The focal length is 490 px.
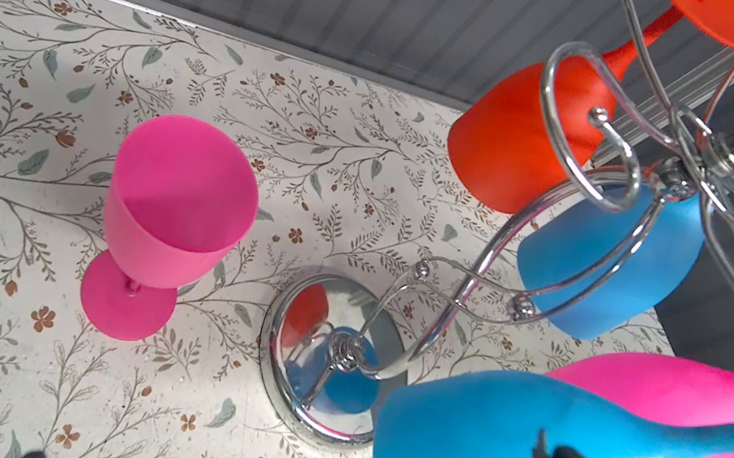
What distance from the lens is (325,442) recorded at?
0.416 metres

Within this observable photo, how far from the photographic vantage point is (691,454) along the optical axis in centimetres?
20.8

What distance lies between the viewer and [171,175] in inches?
12.17

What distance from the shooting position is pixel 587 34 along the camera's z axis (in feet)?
2.434

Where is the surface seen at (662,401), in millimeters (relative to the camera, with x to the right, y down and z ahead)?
(147, 81, 284)

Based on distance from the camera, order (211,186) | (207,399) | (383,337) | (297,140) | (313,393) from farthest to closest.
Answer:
(297,140)
(383,337)
(313,393)
(207,399)
(211,186)

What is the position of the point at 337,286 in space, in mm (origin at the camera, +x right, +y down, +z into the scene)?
(-31, 50, 474)

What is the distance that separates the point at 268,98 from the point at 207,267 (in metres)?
0.326

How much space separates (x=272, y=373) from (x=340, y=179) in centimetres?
23.2

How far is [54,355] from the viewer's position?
1.081ft

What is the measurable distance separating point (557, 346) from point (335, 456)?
34.5cm

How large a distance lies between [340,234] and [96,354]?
0.263m

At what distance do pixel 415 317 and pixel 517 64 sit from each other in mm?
429

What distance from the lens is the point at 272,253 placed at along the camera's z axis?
1.543ft

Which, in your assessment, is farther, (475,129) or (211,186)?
(475,129)

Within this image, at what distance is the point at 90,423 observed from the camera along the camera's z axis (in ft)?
1.077

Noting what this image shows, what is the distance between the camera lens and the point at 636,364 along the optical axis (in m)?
0.308

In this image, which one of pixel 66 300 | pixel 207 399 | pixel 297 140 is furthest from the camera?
pixel 297 140

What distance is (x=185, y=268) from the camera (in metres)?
0.263

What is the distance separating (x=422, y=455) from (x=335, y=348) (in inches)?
8.82

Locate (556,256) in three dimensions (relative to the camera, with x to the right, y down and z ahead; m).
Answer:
(0.127, 0.016, 0.365)

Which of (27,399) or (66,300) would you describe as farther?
(66,300)

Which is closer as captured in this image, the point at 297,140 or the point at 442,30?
the point at 297,140
